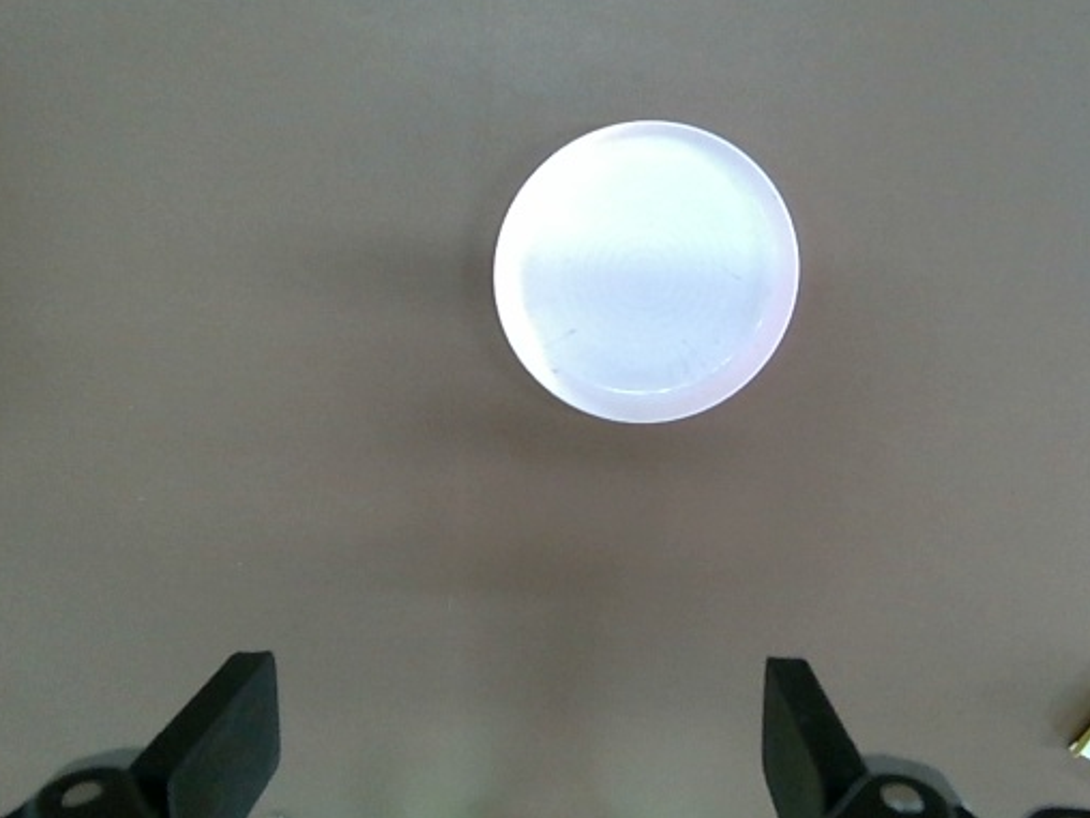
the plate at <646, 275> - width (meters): 0.185
